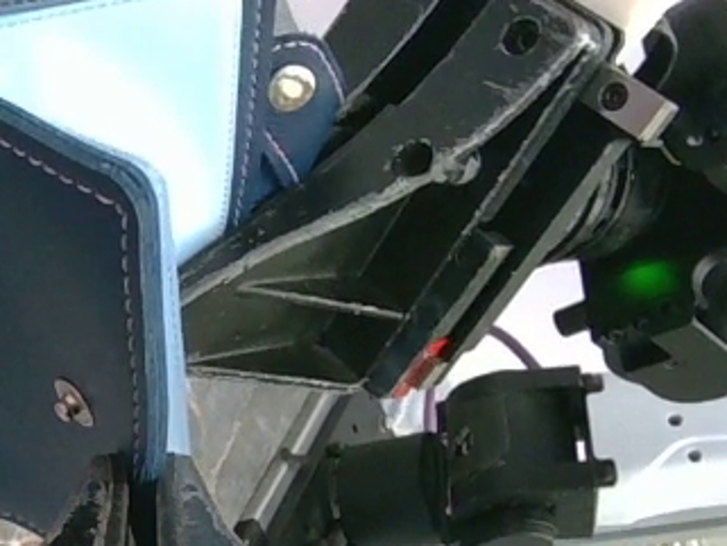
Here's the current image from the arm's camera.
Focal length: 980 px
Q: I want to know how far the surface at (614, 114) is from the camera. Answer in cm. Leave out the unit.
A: 23.0
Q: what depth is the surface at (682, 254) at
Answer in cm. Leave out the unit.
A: 33.1
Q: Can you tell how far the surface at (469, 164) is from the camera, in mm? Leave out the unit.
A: 228
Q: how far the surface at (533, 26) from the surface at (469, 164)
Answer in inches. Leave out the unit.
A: 1.2
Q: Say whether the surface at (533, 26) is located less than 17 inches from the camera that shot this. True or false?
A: true
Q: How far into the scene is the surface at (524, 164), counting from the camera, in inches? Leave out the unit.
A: 9.1
